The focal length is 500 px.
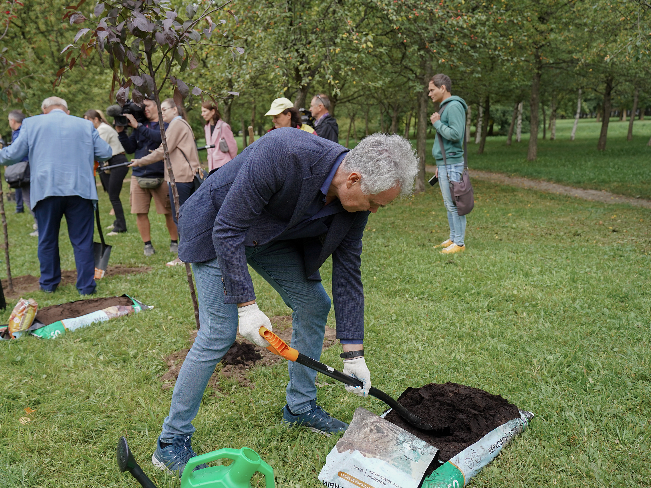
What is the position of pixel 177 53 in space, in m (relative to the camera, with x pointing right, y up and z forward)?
(-0.92, 1.18, 3.05)

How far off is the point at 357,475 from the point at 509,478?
0.72 meters

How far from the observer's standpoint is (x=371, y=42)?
27.4 ft

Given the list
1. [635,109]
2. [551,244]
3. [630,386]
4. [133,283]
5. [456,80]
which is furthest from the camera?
[635,109]

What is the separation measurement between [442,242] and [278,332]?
3659 mm

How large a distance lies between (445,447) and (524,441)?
17.5 inches

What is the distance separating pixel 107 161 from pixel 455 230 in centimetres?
603

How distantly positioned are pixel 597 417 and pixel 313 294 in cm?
170

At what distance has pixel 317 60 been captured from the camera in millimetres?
8585

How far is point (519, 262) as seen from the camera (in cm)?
564

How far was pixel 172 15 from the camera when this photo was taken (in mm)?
2905

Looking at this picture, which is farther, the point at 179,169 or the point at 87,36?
the point at 179,169

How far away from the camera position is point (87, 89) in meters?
18.3

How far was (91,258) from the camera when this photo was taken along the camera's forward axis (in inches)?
201

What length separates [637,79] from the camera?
19.1m

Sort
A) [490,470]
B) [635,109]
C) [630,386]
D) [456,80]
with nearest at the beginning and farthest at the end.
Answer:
1. [490,470]
2. [630,386]
3. [456,80]
4. [635,109]

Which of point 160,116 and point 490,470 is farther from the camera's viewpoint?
point 160,116

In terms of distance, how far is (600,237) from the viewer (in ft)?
23.2

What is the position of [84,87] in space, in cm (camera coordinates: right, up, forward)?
(-882, 575, 1796)

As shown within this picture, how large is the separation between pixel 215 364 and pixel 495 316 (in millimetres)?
2687

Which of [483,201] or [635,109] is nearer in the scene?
[483,201]

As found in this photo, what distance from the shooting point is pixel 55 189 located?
4.75 metres

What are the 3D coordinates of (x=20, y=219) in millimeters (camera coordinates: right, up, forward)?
(-6146, 484, 9837)
